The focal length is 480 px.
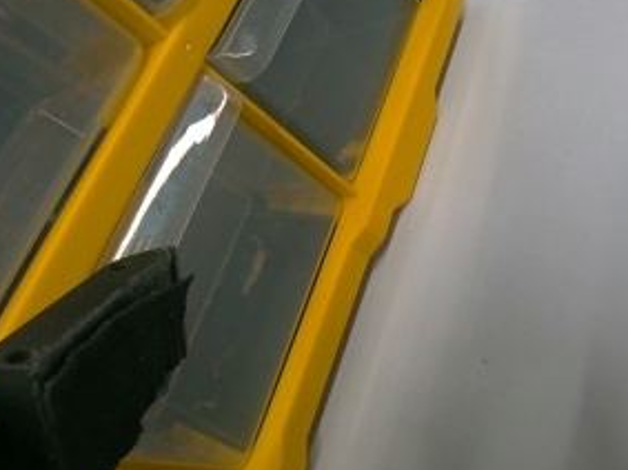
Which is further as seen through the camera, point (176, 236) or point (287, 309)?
point (287, 309)

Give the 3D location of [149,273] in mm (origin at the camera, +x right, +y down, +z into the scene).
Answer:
(-28, 7, 87)

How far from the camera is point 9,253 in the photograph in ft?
0.420

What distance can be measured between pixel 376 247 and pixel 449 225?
0.106 ft

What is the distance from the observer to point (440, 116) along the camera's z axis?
22.7 cm

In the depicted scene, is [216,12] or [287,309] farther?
[287,309]

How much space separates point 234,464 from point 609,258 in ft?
0.487

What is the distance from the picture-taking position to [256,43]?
0.517 ft

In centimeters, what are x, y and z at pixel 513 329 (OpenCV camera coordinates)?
(6.9, 3.3, 16.0)

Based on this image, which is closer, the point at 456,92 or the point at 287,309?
the point at 287,309

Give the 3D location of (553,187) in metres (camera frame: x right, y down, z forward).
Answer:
(0.090, -0.018, 0.172)

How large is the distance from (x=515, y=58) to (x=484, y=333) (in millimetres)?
129

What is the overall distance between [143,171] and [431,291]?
11.3cm

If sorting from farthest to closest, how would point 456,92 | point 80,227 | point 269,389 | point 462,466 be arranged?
point 456,92 > point 269,389 > point 462,466 > point 80,227

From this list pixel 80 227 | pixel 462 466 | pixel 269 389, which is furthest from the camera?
pixel 269 389

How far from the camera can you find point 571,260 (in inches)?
6.14

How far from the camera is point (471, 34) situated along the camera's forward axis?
0.780ft

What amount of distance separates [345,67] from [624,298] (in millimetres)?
139

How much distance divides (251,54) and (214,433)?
0.419 ft

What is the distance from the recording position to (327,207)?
0.202m

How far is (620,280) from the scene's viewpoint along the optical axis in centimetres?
14.2

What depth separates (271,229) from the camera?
7.23 inches

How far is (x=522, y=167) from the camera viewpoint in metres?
0.185
